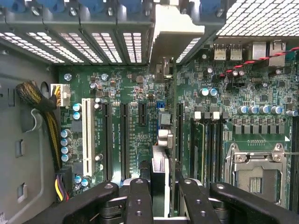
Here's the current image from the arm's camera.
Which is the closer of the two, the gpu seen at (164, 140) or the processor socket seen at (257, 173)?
the gpu
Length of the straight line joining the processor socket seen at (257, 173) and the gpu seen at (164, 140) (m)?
around 0.152 m
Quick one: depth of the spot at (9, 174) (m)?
around 0.141 m
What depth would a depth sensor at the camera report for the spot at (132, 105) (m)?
around 0.212 m
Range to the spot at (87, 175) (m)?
around 0.203 m
